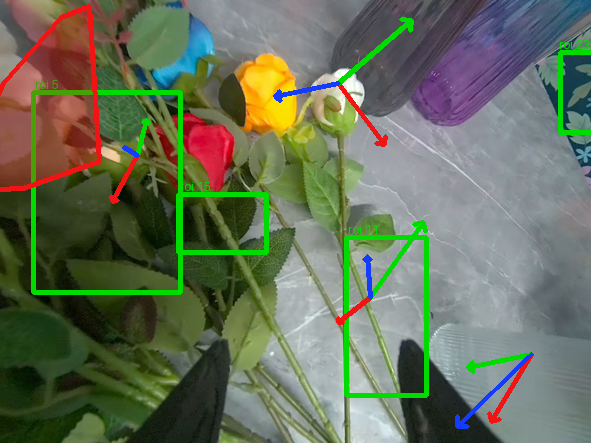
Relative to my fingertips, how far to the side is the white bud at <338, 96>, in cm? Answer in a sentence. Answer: The left/right gap between the gripper fingers and the white bud at <338, 96> measures 2.2 centimeters right.
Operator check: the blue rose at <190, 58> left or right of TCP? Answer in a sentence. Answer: With the gripper as reference, the blue rose at <190, 58> sits to the left.
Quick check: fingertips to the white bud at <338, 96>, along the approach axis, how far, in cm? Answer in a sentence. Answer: Along where the gripper points, the separation between its tips and the white bud at <338, 96> is 18.4 centimeters.
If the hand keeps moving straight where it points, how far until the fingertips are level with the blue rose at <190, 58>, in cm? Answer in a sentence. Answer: The remaining forward travel before the fingers are even with the blue rose at <190, 58> is 15.3 centimeters.
